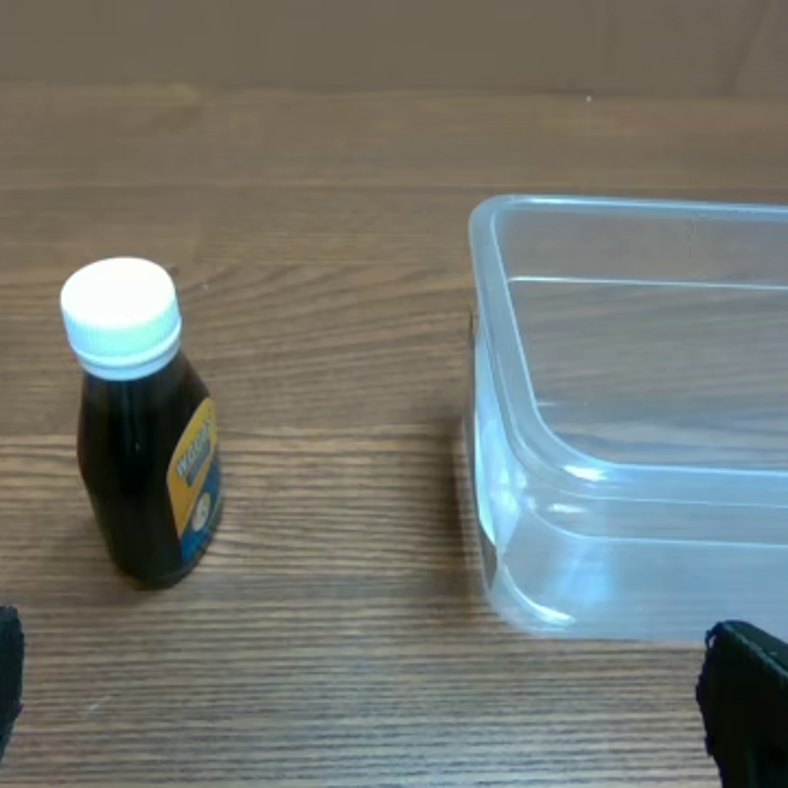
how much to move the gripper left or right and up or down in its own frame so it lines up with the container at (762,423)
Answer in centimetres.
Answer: The in-plane displacement from the gripper axis to the container at (762,423) amounts to 18.3 centimetres right and 7.9 centimetres down.
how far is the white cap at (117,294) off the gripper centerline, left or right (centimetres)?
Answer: 6.2 centimetres left to line up with the white cap at (117,294).
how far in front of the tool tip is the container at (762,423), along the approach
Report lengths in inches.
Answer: Around 8.3 inches to go.
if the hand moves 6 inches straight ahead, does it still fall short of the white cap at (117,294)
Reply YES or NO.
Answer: NO
